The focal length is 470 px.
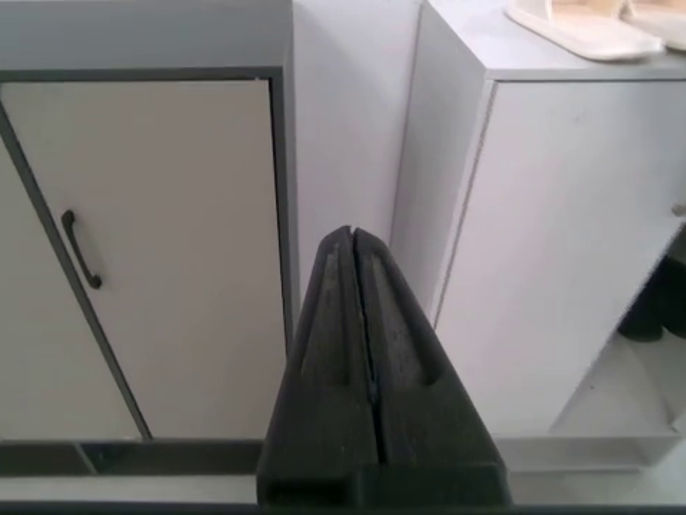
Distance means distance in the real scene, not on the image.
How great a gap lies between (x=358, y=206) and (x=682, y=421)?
2.013 ft

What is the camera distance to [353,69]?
65.5 centimetres

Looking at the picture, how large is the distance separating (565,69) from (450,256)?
0.204 meters

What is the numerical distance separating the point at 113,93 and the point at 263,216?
17.6 cm

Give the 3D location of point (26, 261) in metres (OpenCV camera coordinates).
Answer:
(-0.344, 0.004, 0.484)

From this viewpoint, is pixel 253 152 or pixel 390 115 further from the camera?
pixel 390 115

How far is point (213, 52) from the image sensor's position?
41.7 cm

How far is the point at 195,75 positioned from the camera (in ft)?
1.292

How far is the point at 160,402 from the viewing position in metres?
0.645

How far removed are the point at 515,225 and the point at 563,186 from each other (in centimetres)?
5.9

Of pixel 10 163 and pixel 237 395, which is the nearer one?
pixel 10 163

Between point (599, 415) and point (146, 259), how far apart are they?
2.444ft

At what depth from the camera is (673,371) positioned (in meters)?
0.777

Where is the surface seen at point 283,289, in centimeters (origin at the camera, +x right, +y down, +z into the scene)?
(-6.9, 3.7, 53.2)

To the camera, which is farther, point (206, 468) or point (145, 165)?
point (206, 468)

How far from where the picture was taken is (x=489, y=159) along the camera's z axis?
0.461 meters

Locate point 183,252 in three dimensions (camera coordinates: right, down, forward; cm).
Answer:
(-17.3, -0.5, 49.6)

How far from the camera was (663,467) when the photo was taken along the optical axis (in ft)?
2.817

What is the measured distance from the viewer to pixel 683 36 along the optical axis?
0.455 m

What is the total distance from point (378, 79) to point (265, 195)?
0.303 meters

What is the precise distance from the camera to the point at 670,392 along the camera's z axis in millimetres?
783
